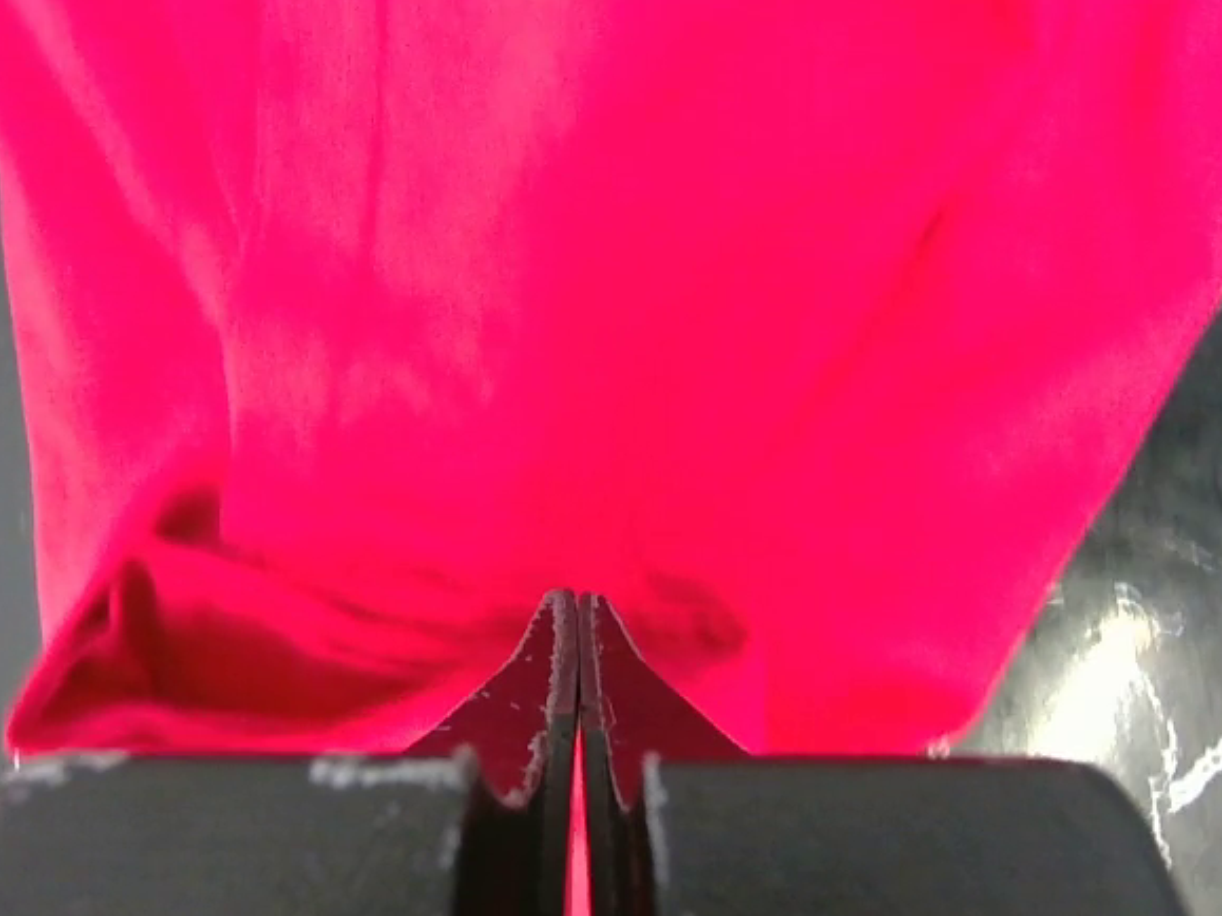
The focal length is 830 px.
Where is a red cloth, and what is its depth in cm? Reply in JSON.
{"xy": [762, 315], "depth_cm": 15.4}
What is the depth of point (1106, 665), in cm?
16.1
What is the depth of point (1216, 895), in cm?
16.6
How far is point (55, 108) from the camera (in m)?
0.17
